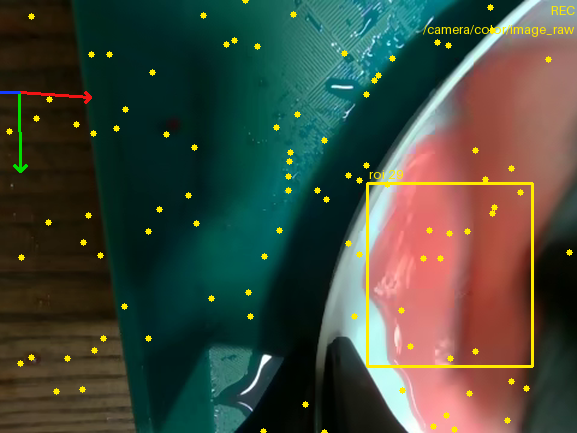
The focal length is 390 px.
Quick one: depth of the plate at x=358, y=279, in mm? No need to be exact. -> ~90 mm
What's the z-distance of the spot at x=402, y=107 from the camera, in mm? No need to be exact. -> ~80 mm
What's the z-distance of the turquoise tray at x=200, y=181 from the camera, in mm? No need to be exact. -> ~81 mm
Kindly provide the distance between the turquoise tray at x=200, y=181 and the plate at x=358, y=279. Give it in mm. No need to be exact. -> ~41 mm
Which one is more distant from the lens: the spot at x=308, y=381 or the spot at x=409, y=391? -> the spot at x=409, y=391
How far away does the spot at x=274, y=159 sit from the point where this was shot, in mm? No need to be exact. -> ~82 mm
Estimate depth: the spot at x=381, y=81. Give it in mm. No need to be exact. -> ~78 mm
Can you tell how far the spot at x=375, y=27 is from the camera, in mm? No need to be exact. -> ~76 mm
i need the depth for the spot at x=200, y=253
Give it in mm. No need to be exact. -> ~86 mm
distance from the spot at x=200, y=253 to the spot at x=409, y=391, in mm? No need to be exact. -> ~67 mm
